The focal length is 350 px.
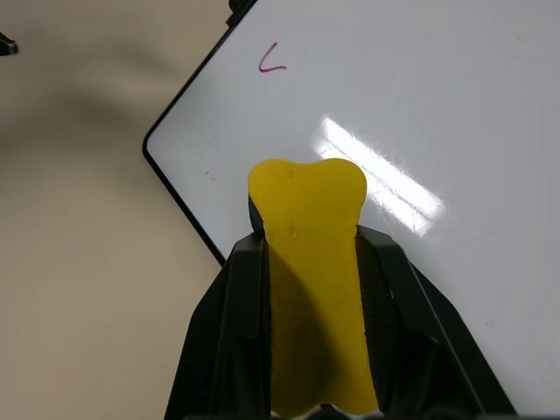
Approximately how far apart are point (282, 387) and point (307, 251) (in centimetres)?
3.3

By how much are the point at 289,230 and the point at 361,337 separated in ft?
0.107

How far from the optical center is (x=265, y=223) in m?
0.095

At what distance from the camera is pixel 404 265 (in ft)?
0.250

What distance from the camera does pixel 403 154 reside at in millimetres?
131

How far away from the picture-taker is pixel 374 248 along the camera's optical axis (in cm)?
8.2

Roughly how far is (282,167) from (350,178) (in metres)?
0.021

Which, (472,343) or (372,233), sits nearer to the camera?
(472,343)

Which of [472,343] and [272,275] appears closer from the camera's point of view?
[472,343]

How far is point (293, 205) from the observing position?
98 mm

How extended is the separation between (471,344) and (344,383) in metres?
0.033

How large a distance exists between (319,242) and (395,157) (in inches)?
2.32

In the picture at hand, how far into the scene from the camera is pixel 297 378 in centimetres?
8.2

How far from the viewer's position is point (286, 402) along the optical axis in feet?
0.263

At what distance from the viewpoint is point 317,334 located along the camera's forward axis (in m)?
0.085

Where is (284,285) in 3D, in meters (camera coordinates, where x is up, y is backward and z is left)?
(-0.020, -0.089, -0.002)

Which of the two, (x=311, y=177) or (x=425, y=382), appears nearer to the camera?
(x=425, y=382)

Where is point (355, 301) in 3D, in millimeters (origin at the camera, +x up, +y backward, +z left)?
(-23, -88, -20)

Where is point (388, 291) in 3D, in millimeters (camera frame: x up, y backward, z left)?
(-17, -70, -23)

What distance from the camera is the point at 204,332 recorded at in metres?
0.064
